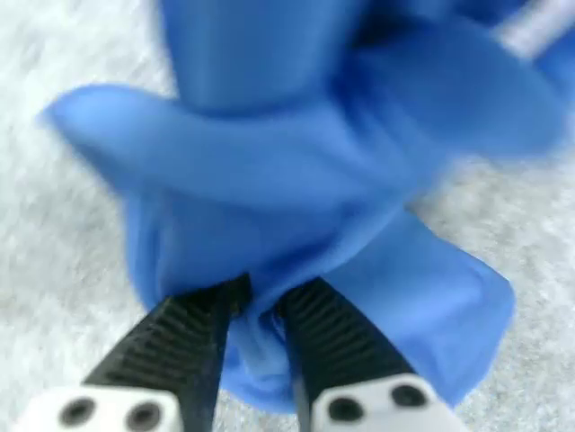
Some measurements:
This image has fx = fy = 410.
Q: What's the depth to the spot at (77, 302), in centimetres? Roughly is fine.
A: 21 centimetres.
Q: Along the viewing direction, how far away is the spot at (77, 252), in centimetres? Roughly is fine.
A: 20 centimetres.
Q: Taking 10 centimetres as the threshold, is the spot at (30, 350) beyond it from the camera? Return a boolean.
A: True
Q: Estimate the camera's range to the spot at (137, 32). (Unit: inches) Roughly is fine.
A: 7 inches.
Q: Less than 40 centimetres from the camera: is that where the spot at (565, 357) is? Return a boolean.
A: True
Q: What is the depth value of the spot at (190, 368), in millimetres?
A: 87 millimetres.
